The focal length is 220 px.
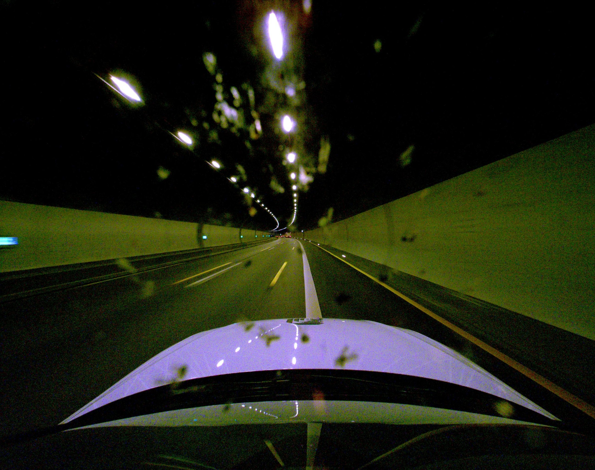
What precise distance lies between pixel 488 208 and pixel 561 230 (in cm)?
147

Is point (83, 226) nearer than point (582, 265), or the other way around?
point (582, 265)

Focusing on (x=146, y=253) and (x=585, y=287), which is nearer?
(x=585, y=287)

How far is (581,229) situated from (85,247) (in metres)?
19.3

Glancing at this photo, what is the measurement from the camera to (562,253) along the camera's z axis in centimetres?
363

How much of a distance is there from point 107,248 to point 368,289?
16.4 m

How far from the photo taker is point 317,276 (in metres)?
8.32

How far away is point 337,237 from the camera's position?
26.5m

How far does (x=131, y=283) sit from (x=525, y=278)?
10.4 m

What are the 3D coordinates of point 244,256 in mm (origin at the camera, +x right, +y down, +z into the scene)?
(-4305, 1724, 16843)

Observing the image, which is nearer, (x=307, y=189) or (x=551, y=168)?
(x=551, y=168)

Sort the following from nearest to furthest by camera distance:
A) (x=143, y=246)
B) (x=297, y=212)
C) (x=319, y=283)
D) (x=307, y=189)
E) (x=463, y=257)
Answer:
1. (x=463, y=257)
2. (x=319, y=283)
3. (x=143, y=246)
4. (x=307, y=189)
5. (x=297, y=212)

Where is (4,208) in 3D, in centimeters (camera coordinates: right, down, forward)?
(-1246, -105, 933)

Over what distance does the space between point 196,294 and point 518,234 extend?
24.2 ft

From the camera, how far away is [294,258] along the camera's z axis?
49.5ft

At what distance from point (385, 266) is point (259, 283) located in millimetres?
6262

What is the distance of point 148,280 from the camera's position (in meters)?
7.96

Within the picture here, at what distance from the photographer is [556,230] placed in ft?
12.3

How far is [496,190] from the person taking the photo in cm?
475

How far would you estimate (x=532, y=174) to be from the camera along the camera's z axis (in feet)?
13.0

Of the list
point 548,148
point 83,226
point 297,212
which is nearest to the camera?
point 548,148

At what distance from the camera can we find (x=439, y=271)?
671cm

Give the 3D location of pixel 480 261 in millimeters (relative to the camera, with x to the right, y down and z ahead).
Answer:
(4231, 647, 5274)
